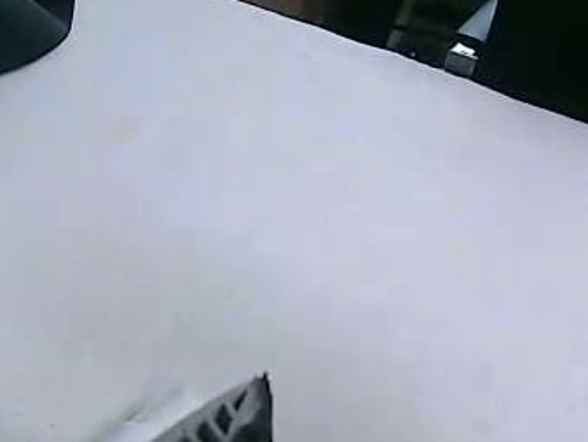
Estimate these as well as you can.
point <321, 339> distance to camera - 29.5 centimeters
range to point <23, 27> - 39.4 centimeters
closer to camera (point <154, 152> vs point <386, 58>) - point <154, 152>
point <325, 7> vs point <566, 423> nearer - point <566, 423>
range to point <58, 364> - 26.8 centimeters
